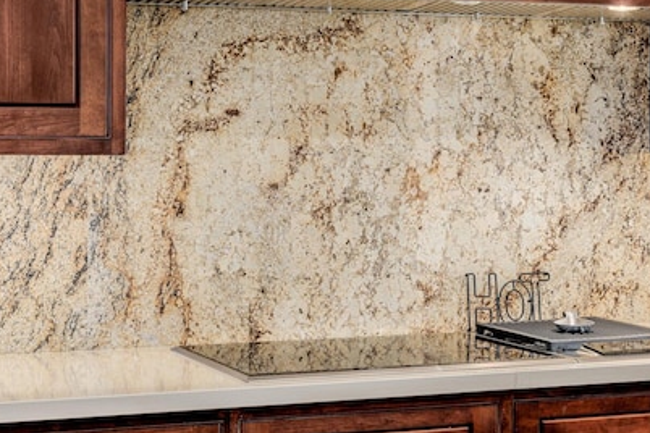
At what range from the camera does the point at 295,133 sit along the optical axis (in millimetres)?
3336

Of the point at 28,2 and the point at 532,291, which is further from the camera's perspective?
the point at 532,291

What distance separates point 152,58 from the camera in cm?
321

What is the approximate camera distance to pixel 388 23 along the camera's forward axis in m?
3.41

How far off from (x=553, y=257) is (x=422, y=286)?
1.29ft

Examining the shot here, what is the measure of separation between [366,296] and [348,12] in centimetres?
73

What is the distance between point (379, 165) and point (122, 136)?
817 mm

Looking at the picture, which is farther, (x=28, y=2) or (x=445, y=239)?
(x=445, y=239)

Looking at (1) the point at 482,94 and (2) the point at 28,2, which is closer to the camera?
(2) the point at 28,2

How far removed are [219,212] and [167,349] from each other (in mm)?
355

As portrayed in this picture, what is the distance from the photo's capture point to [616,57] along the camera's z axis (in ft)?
11.9

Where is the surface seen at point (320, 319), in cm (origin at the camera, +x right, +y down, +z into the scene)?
(-1, 26, 338)

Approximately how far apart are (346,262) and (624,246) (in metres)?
0.82

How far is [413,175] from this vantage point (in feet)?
11.3

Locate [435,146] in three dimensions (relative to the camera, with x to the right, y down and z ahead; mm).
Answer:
(289, -184, 3472)

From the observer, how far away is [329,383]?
2715 mm

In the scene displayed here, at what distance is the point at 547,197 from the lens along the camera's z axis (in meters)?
3.59

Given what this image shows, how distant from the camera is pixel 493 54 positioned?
3513 millimetres

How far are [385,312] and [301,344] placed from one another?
0.95 ft

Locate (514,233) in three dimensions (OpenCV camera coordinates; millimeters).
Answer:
(509, 46, 3563)

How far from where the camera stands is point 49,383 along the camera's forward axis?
106 inches
